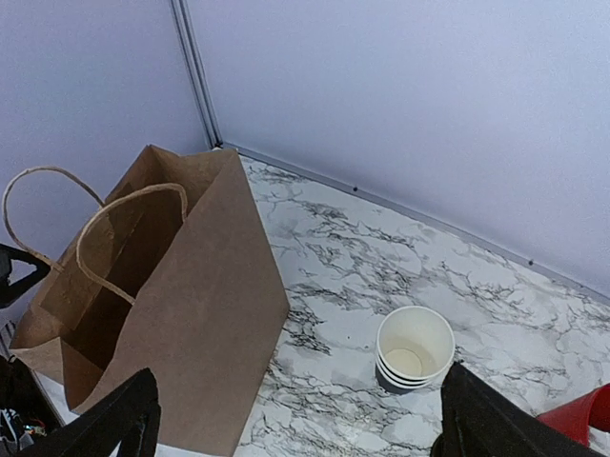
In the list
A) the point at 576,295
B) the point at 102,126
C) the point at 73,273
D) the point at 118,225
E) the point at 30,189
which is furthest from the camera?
the point at 102,126

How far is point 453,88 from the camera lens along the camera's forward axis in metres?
0.442

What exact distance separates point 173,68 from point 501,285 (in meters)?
0.856

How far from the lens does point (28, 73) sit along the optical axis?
0.423 metres

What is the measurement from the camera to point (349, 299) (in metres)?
0.529

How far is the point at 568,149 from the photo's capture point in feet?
1.225

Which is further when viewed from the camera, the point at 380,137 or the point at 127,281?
the point at 380,137

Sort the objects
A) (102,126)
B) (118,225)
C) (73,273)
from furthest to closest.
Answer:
(102,126) → (118,225) → (73,273)

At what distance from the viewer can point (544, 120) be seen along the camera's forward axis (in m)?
0.376

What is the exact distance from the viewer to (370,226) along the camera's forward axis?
62.9 cm

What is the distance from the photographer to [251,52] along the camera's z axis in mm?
625

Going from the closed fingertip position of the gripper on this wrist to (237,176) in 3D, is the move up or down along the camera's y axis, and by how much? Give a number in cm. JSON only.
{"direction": "up", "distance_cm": 9.7}

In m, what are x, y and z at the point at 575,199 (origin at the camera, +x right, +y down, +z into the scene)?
(0.463, -0.044, 0.411)

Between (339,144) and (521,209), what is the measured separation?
0.385 metres

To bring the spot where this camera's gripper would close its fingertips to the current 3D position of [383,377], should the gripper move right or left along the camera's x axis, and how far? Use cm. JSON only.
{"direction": "right", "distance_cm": 9.9}

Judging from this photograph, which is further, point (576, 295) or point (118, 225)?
point (576, 295)

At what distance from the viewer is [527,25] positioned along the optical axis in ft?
1.000

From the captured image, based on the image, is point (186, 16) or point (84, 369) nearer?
point (84, 369)

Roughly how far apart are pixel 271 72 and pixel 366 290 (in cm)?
47.2

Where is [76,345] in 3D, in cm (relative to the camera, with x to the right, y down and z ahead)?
(-20.1, 10.9, 24.0)

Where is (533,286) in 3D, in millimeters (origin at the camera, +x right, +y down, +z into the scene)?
(436, 111, 493)

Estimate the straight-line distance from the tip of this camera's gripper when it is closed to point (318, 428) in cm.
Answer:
37.8

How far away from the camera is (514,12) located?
1.002 ft

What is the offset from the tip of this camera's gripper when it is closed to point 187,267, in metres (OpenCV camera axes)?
(-0.086, -0.020, 0.150)

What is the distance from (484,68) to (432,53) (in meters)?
0.083

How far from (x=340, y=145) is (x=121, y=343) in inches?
22.88

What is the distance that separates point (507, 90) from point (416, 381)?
414 millimetres
